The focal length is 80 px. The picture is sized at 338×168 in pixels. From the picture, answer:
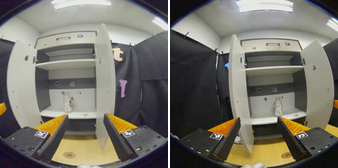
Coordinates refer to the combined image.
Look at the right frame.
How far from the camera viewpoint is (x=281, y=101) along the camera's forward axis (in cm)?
54.3

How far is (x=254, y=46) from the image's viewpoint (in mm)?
506

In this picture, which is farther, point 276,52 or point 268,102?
point 268,102

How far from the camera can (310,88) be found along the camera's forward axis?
40.8 cm

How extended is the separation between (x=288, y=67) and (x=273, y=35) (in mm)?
1699

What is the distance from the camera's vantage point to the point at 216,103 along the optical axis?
3.152 feet

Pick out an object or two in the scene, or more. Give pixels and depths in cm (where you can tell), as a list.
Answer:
- wooden table [265, 151]
- bottle [278, 106]: 53.2 cm

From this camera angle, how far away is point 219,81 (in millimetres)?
1054

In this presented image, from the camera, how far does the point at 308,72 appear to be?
423 mm

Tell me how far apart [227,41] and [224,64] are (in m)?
1.13

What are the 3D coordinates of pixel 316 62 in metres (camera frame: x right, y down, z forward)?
(0.375, -0.148, 0.313)

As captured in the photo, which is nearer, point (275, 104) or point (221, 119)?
point (275, 104)

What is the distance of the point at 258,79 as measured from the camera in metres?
0.73

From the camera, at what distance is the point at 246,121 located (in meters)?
0.35

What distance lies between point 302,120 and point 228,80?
1086 mm

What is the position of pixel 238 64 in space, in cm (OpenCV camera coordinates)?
(-7.4, -10.6, 34.3)

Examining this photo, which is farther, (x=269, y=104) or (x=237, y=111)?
(x=269, y=104)

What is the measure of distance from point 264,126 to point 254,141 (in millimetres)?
270
